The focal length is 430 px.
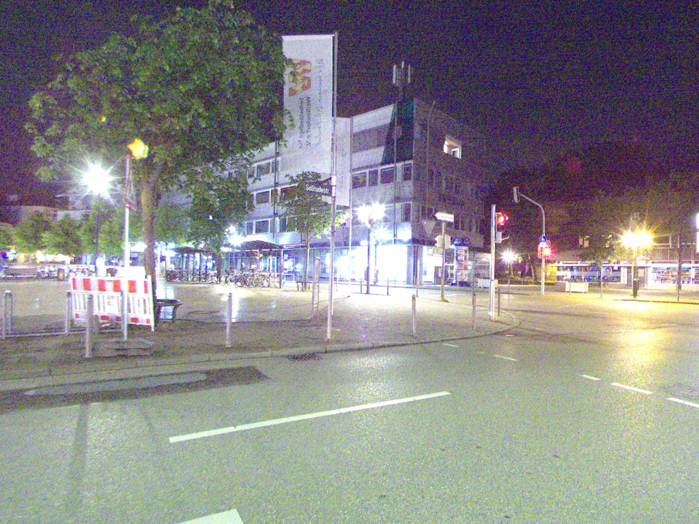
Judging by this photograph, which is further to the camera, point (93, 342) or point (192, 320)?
point (192, 320)

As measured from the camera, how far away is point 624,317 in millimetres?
13740

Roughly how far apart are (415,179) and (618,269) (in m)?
29.0

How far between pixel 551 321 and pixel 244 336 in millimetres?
8904

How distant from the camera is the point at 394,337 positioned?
9.03 m

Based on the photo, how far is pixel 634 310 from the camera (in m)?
16.5

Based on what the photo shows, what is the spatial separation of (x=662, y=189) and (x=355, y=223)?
95.9 ft

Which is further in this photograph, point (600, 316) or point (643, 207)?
point (643, 207)

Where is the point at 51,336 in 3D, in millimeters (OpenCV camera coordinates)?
(-5236, 1261, 7822)

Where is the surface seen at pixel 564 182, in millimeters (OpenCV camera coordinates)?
(34631, -12240, 68032)

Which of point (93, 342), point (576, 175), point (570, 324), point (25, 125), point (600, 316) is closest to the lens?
point (93, 342)

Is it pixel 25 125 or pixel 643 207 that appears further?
pixel 643 207

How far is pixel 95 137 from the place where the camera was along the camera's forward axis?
8739mm

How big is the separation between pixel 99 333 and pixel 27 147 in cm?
330

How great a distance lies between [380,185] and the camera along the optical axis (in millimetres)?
40324

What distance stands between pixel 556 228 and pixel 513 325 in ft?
155

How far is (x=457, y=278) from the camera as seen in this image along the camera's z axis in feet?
122

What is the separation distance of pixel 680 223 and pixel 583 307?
1220 inches

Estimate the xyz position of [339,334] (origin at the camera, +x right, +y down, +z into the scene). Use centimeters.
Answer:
(-19, 143, 877)

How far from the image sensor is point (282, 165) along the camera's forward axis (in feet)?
41.5

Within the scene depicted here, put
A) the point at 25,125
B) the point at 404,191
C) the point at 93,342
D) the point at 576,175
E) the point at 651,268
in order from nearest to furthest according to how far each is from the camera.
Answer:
the point at 93,342, the point at 25,125, the point at 404,191, the point at 651,268, the point at 576,175

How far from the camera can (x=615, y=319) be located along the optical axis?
43.6 ft

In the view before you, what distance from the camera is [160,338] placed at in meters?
7.95
